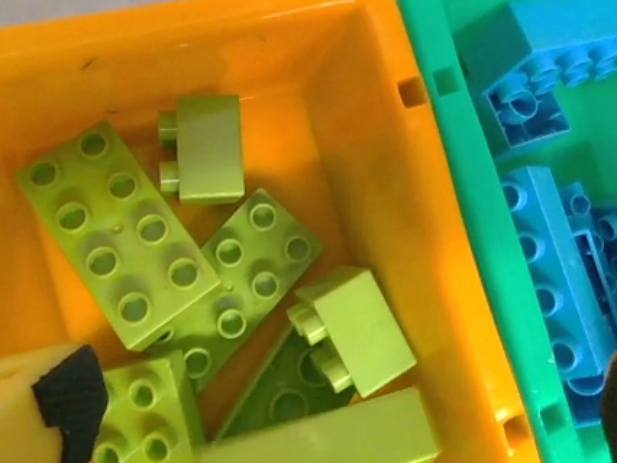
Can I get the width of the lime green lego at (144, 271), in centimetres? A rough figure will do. Best guess: 3 centimetres.
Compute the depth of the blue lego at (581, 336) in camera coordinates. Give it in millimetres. 165 millimetres from the camera.
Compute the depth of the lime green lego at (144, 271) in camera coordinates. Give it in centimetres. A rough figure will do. Somewhere near 16 centimetres.
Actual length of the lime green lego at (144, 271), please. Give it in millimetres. 63 millimetres end to end.
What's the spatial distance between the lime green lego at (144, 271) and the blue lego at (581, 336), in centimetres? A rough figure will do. 13 centimetres or so.
